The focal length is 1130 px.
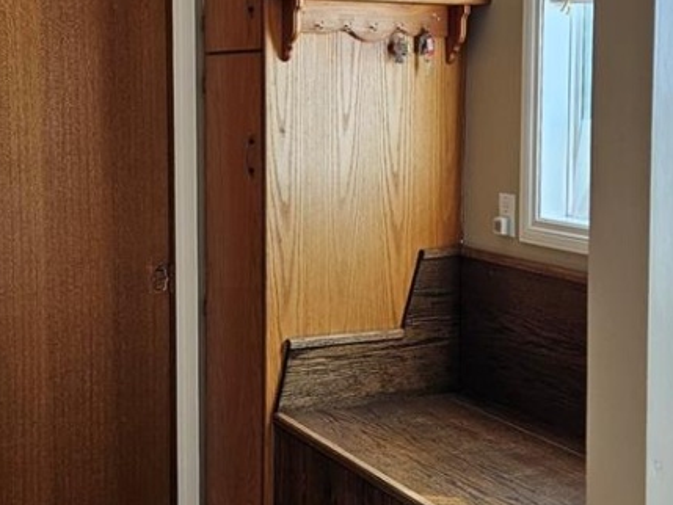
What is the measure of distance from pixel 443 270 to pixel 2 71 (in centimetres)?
142

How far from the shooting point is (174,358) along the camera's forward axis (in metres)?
3.56

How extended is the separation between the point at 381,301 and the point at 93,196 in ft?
3.06

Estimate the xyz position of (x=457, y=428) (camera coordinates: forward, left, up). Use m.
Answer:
(3.03, -0.32, -0.47)

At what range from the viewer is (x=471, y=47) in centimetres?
332

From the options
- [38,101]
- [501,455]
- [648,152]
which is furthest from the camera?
[38,101]

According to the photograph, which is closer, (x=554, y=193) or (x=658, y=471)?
(x=658, y=471)

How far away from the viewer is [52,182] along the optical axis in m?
3.38

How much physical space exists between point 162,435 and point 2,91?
117cm

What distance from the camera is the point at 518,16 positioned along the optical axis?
3.12 metres

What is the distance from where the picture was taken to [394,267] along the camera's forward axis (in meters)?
3.31

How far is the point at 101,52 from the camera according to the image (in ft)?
11.1

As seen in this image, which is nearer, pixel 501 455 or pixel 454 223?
pixel 501 455

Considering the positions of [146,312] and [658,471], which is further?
[146,312]

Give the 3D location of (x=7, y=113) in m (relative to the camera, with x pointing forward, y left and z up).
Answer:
(3.30, 0.96, 0.41)

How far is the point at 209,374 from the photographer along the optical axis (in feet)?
11.7

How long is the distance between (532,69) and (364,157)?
21.0 inches

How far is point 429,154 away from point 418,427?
81 cm

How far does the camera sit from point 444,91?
332 centimetres

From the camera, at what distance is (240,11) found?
3.18 meters

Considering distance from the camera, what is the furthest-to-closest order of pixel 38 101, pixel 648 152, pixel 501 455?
pixel 38 101 > pixel 501 455 > pixel 648 152

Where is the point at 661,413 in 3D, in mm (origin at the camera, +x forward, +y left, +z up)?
(1557, -446, -220)

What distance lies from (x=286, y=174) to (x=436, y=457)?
2.86 ft
